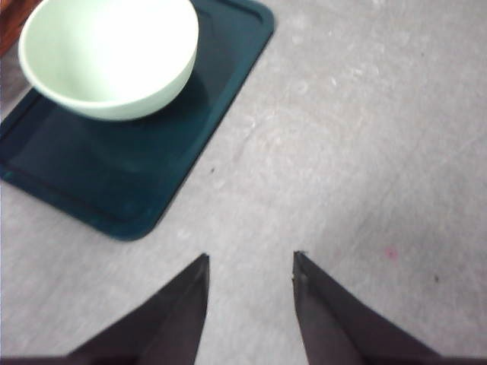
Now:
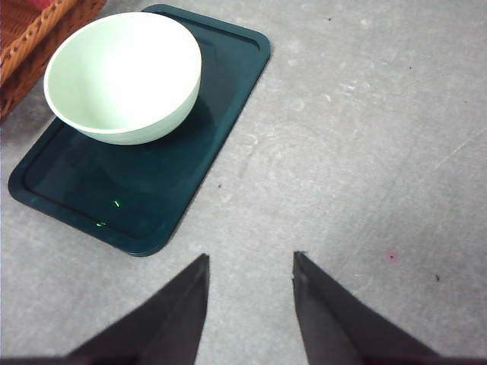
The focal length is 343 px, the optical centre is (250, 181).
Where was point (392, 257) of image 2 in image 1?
[391, 255]
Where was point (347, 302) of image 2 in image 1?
on the gripper
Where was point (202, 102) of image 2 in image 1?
[196, 77]
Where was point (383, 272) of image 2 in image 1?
[380, 270]
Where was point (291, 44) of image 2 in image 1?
[297, 20]
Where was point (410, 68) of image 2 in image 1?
[422, 54]
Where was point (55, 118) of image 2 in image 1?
[32, 86]
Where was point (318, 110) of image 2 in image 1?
[322, 94]
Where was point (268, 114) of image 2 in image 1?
[268, 95]
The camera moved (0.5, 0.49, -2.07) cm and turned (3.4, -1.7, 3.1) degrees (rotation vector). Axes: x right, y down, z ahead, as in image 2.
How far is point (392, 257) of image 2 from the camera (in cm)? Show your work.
Same point in image 1: (391, 255)
Lens distortion: small
With the camera's turn undone = (391, 255) rotated by (-3.4, 1.7, -3.1) degrees = (410, 269)
Parallax in x = 410 - 392 = 18 px
Pixels from centre = 410 - 250 = 160 px
Depth = (focal length · move right - pixels from centre · move ahead) / parallax = (343 · 0.5 - 160 · (-2.07)) / 18 = (171.5 - (-331.2)) / 18 = 502.7 / 18 = 27.9 cm
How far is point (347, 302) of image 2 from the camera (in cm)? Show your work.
Same point in image 1: it moves with the camera, so can't triangulate
Estimated depth ≈ 8.8 cm
